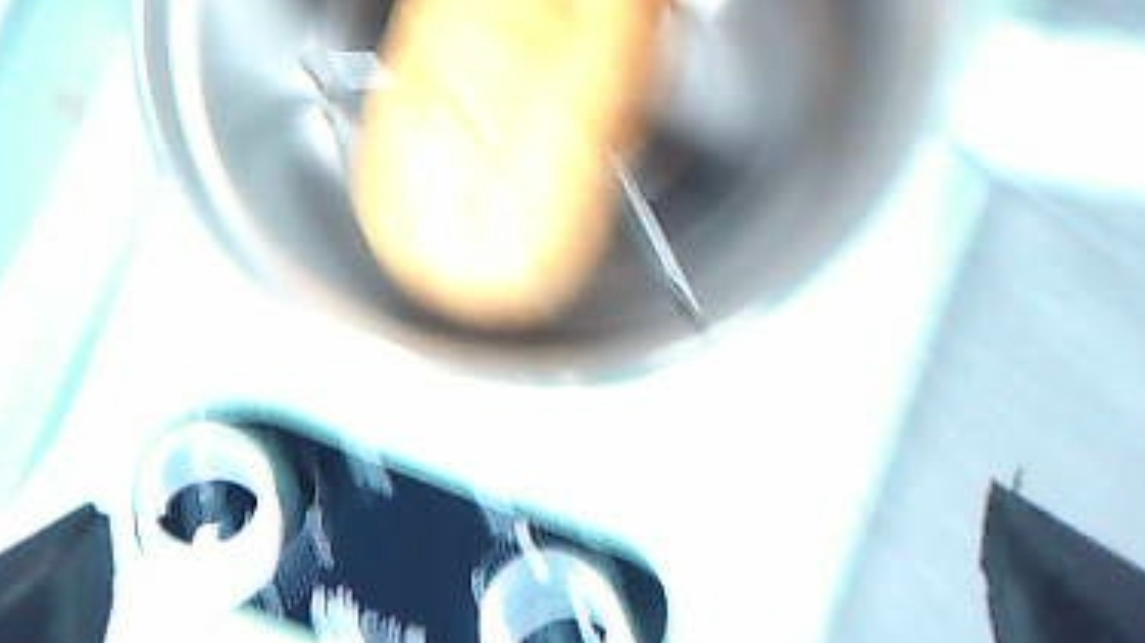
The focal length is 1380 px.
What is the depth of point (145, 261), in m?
0.344
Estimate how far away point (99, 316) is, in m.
0.339
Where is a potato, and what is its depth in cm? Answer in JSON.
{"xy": [518, 50], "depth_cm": 25.8}
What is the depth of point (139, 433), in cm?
33.8
